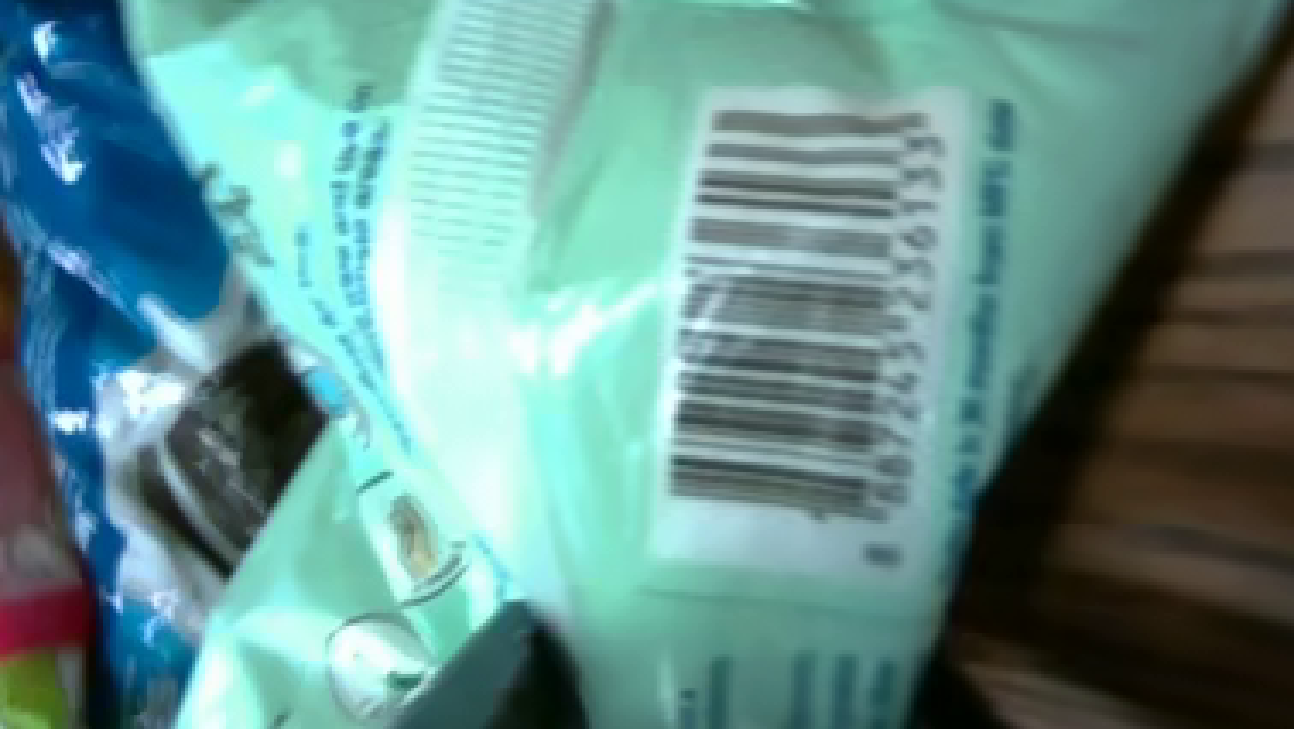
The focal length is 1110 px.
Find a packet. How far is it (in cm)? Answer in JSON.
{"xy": [785, 162], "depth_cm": 7.4}
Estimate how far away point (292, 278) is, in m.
0.091
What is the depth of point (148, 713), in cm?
15.2
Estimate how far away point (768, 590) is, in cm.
7.4
